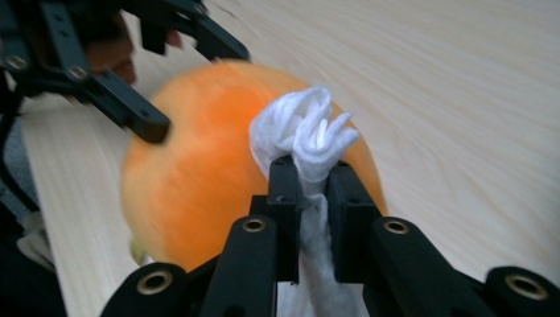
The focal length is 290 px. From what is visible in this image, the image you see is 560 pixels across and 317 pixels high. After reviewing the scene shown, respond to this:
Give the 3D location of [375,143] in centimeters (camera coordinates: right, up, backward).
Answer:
(7.6, 1.2, -22.8)

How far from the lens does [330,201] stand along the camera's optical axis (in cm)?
8.6

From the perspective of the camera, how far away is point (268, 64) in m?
0.302

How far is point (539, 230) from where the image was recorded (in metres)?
0.176

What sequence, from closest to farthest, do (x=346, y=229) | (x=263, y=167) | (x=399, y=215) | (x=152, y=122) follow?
(x=346, y=229), (x=263, y=167), (x=152, y=122), (x=399, y=215)

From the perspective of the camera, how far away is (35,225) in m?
0.328

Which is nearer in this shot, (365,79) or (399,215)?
(399,215)

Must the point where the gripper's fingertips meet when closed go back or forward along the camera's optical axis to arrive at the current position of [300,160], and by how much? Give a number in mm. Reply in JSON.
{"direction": "back", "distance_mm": 20}

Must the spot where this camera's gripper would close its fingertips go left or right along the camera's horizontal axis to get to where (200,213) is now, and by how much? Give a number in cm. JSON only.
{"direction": "left", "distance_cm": 3.8}

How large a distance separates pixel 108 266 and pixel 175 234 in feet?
0.362

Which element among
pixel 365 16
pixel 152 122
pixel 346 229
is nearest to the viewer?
pixel 346 229

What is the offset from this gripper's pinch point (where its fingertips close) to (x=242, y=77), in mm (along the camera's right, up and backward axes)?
(-26, 43, -16)

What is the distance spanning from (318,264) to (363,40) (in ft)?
0.979

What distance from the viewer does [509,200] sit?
19.0 centimetres

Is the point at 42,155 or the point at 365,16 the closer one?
the point at 42,155

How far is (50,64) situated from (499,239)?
0.274 m

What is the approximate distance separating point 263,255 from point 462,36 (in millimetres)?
358

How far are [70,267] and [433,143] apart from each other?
27.1cm

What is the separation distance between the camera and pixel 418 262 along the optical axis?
2.17 inches

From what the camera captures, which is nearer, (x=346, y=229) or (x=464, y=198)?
(x=346, y=229)

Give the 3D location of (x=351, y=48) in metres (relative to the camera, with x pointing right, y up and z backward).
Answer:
(0.078, 0.120, -0.311)

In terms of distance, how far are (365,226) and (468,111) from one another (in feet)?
0.741

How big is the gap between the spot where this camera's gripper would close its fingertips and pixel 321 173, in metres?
0.021

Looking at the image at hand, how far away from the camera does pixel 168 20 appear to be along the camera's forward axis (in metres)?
0.182

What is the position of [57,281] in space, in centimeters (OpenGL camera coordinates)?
(-20.2, -11.3, -25.9)

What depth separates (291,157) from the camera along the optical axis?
0.321 feet

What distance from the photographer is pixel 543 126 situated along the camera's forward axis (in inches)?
8.92
